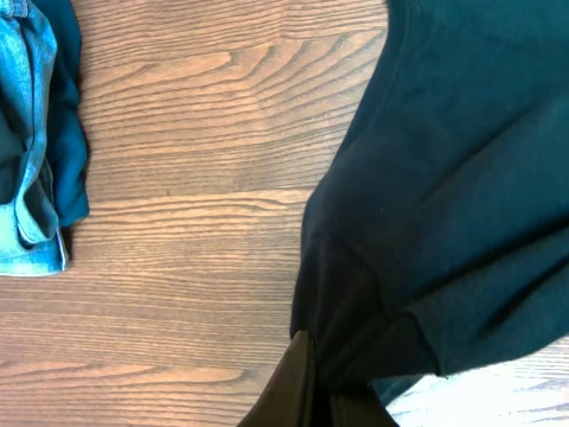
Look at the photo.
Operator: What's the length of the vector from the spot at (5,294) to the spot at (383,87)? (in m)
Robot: Best guess: 0.43m.
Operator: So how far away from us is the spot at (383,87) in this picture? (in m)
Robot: 0.30m, roughly.
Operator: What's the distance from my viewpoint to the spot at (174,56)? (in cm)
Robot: Maybe 35cm.
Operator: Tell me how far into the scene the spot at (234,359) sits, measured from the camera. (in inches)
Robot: Looks like 14in.
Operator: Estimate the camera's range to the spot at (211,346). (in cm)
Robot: 36cm, roughly.
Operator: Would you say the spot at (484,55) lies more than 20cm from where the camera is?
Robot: Yes
